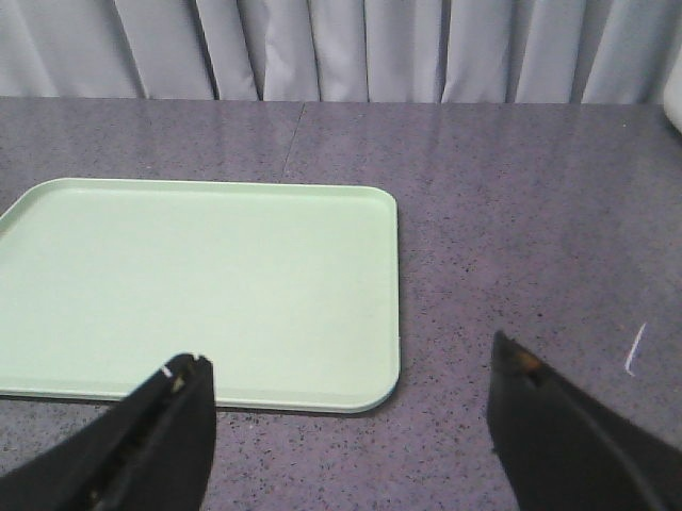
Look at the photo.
From the tips of the fingers, how far is it to the tray at pixel [266, 279]?
Options: 176 mm | 330 mm
=> 330 mm
